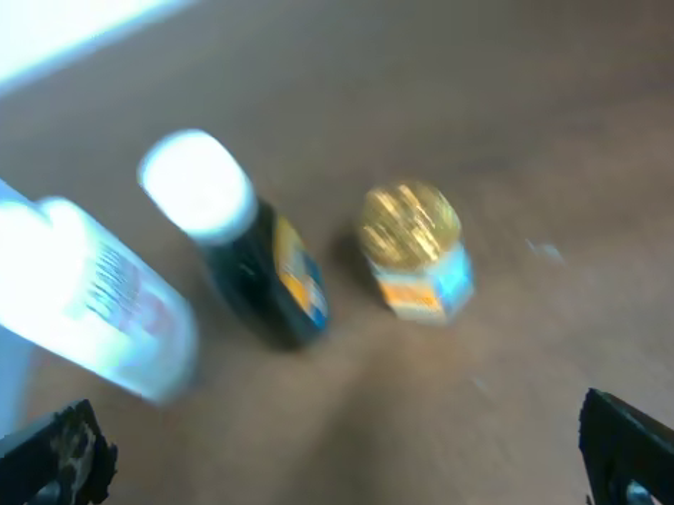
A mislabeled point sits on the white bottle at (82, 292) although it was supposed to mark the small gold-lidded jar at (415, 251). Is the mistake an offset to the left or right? left
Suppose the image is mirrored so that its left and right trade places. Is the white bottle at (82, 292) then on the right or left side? right
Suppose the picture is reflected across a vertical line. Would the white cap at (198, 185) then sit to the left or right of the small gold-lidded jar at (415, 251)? right
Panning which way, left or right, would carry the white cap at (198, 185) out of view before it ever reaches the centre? right
